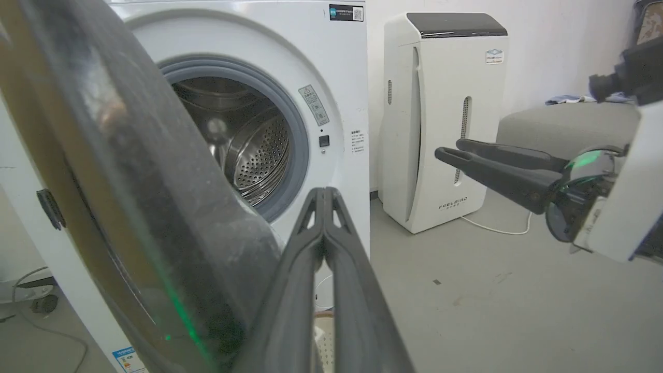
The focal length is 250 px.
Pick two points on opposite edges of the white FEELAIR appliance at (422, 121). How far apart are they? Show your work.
Physical size ≈ 41.6 cm
Opposite edges: (382, 120), (498, 125)
Apparent size = √((498 − 382)² + (125 − 120)²) = 116 px
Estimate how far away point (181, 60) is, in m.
0.384
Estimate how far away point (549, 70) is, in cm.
131.2
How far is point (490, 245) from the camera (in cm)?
88.4
